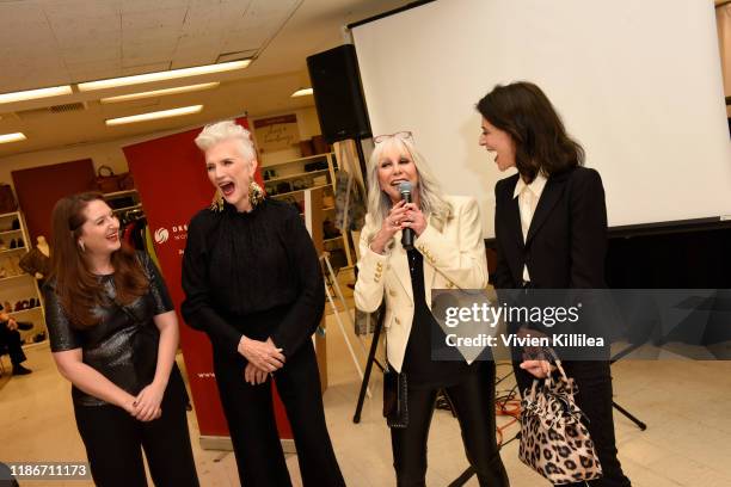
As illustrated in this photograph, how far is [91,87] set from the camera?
5.21m

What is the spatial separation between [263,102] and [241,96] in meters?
1.23

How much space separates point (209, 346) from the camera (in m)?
3.66

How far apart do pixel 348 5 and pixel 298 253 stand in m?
2.53

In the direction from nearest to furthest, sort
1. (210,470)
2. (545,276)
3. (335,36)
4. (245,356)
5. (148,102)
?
1. (545,276)
2. (245,356)
3. (210,470)
4. (335,36)
5. (148,102)

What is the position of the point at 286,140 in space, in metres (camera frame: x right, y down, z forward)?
(-1.55, -2.02, 11.42)

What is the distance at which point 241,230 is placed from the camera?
7.36 feet

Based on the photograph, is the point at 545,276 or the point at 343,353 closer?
the point at 545,276

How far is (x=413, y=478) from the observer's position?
78.7 inches

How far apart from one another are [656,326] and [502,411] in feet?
4.03

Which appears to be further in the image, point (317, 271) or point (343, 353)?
point (343, 353)

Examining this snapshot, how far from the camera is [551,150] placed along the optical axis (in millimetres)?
1741

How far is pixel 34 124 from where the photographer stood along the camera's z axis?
737cm

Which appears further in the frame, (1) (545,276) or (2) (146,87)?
(2) (146,87)

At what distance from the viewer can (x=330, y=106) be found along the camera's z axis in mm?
4230

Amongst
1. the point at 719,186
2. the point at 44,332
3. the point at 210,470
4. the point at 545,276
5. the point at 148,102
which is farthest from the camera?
the point at 44,332

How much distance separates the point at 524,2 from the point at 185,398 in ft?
9.12

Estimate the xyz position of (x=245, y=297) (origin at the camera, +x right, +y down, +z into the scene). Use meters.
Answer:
(-0.46, 0.21, 2.21)

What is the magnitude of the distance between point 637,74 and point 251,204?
7.14 ft

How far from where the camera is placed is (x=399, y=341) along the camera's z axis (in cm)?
197

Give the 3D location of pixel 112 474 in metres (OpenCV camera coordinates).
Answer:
(-0.93, 0.85, 2.14)

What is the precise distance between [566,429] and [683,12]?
225 centimetres

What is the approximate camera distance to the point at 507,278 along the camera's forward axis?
1.96m
